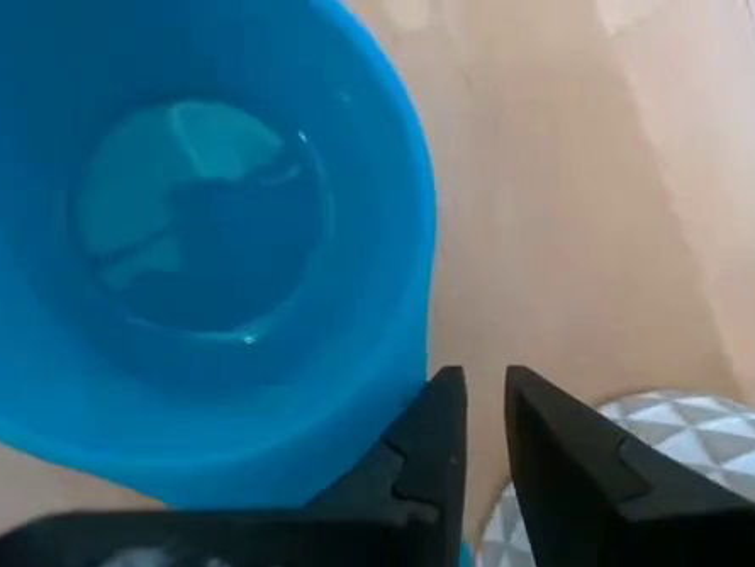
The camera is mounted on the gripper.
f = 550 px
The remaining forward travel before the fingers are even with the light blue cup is 1.2 cm.
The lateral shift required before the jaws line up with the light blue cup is 7.4 cm to the left.
